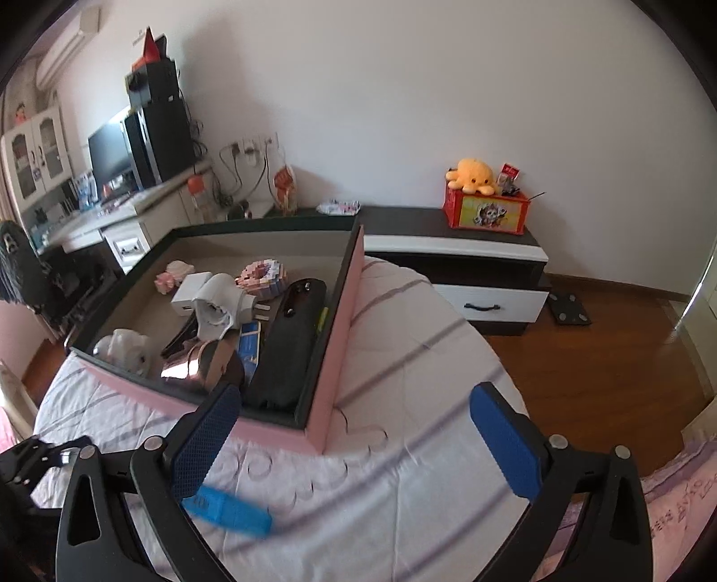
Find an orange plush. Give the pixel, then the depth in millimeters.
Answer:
[475, 175], 854 millimeters

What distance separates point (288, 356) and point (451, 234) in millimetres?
938

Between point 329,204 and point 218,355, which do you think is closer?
point 218,355

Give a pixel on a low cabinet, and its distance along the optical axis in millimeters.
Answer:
[466, 264], 972 millimeters

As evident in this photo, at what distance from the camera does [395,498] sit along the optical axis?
13.9cm

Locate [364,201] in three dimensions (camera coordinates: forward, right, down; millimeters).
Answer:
(1189, 49, -476)

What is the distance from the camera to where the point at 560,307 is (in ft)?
3.83

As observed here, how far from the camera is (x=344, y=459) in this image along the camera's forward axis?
0.532 ft

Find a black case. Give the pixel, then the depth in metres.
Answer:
(287, 340), 0.207 metres

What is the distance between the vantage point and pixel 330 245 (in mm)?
317

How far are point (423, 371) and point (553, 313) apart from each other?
135.2cm

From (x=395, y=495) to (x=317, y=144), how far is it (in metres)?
1.21

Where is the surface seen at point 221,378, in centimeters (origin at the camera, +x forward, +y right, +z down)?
(16.6, -8.8, 4.8)

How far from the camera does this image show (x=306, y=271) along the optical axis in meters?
0.31

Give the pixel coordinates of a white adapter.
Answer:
(191, 293)

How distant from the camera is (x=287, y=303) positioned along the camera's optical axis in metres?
0.25

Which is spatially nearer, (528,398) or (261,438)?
(261,438)

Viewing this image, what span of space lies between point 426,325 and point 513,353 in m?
1.02

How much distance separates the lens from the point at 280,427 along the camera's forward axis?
13.4 centimetres

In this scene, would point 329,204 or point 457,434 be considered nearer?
point 457,434

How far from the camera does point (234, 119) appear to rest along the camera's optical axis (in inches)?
37.40
